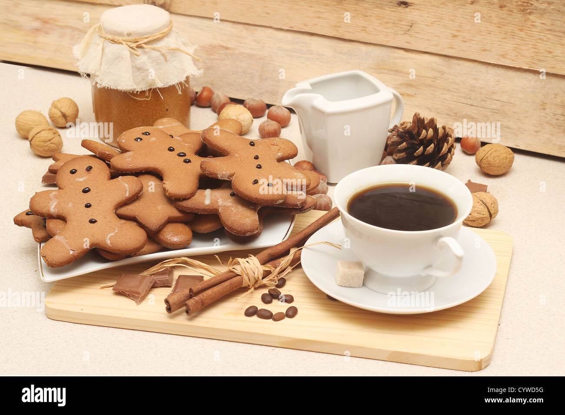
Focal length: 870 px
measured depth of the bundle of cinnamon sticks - 0.674 metres
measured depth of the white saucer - 0.641 metres
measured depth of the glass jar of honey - 0.831 metres
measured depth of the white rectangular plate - 0.704 metres
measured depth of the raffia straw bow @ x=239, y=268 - 0.679 metres
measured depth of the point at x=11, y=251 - 0.748 metres
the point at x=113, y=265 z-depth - 0.680 metres
